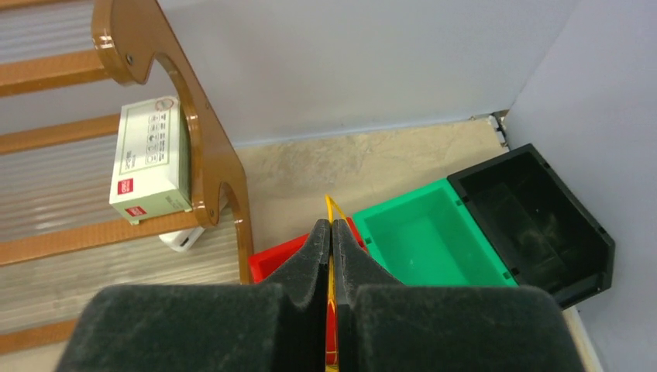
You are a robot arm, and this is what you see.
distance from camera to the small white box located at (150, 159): 11.0 inches.
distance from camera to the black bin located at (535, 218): 17.2 inches.
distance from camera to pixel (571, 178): 16.6 inches.
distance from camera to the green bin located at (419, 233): 17.3 inches.
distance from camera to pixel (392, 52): 16.0 inches.
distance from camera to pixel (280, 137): 20.7 inches.
